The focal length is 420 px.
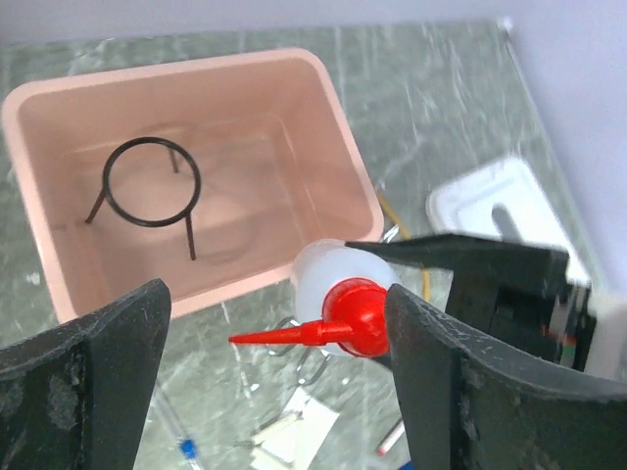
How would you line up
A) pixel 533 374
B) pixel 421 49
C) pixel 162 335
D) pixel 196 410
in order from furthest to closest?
pixel 421 49, pixel 196 410, pixel 162 335, pixel 533 374

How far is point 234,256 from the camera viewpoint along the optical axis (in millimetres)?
494

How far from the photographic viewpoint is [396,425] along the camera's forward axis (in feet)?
1.712

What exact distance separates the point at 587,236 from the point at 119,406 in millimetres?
817

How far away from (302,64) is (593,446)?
1.395 feet

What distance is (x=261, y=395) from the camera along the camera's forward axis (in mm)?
474

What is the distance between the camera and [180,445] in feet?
1.401

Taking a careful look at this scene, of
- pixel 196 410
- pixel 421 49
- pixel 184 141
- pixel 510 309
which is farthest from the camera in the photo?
pixel 421 49

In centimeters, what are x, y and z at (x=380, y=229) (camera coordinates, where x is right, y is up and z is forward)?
(6.4, 0.5, 40.9)

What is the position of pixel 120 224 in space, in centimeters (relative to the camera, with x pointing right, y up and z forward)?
(-21.4, 1.1, 45.9)

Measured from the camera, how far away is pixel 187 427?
1.440ft

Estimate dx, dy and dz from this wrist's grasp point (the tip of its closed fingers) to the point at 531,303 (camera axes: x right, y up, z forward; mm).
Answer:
(129, -18, 80)

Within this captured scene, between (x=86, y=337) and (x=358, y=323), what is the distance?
0.110 m

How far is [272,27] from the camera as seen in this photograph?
1.935 feet

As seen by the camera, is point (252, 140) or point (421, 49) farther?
point (421, 49)

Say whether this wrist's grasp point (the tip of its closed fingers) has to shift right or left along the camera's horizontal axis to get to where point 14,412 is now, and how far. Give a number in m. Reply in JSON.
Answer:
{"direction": "left", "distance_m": 0.034}

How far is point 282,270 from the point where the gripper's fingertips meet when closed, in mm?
216

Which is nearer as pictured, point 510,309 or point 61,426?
point 61,426

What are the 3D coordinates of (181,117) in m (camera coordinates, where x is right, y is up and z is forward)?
(-0.139, 0.125, 0.440)

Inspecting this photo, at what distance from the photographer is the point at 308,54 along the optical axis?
42.4cm

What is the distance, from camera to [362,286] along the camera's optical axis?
0.616ft

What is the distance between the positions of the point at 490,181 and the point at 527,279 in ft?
1.611

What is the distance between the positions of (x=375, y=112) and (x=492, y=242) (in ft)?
1.417

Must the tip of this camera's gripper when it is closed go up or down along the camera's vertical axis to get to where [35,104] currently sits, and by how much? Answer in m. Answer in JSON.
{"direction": "up", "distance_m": 0.124}

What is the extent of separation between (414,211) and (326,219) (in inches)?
7.04

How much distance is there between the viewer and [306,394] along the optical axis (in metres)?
0.491

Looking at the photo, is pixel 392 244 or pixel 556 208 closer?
pixel 392 244
